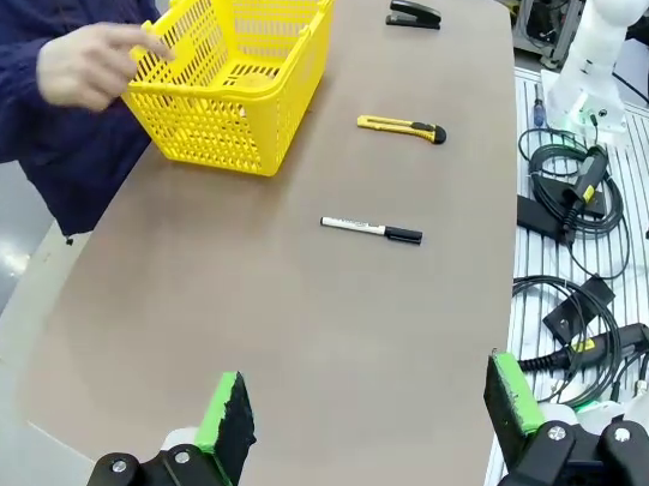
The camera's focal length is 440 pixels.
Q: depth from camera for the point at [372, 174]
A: 631 mm
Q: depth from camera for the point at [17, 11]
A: 451 mm
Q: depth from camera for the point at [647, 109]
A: 939 mm
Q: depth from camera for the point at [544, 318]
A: 643 mm
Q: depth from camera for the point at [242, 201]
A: 614 mm
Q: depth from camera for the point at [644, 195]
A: 779 mm
